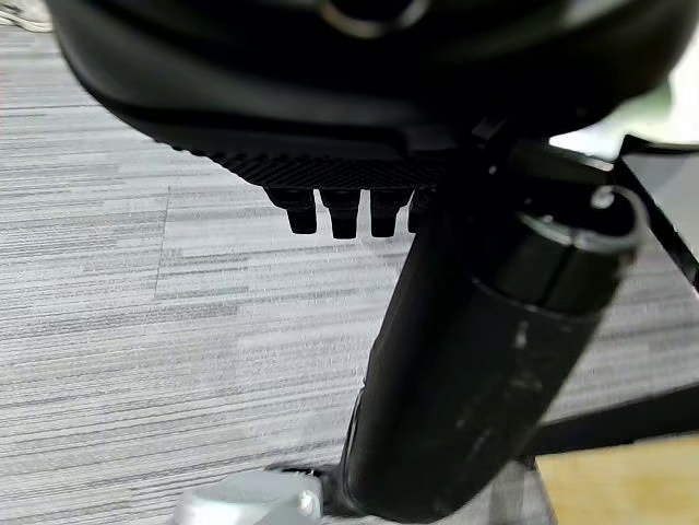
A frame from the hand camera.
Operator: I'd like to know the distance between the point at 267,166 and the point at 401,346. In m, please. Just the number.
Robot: 0.048
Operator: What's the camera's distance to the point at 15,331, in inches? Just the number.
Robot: 23.7
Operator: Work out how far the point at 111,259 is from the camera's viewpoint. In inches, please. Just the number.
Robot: 27.7
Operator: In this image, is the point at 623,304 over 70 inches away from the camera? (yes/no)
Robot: no
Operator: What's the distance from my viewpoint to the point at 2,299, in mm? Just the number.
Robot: 631
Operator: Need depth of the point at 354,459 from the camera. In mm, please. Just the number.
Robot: 89
